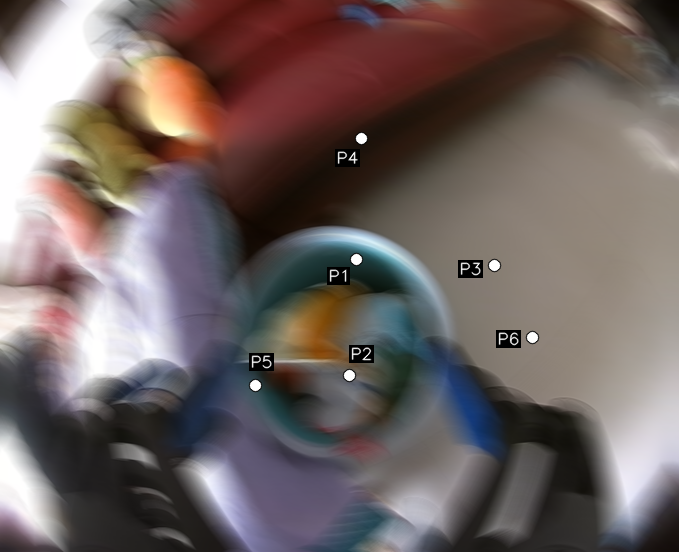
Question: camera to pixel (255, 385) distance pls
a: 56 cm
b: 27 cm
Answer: b: 27 cm

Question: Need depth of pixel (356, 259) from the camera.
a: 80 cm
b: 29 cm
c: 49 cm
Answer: b: 29 cm

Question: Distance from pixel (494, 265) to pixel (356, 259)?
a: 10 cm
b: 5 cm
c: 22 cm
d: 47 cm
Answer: d: 47 cm

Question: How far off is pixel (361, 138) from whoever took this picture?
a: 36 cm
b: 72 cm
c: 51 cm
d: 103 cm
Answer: c: 51 cm

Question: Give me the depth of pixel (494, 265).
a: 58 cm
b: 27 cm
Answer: a: 58 cm

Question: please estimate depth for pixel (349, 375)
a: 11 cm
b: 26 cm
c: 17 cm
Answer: b: 26 cm

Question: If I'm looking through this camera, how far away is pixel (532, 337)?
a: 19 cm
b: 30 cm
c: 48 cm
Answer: c: 48 cm

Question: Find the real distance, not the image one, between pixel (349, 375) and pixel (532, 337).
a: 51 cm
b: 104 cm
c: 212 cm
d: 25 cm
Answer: a: 51 cm

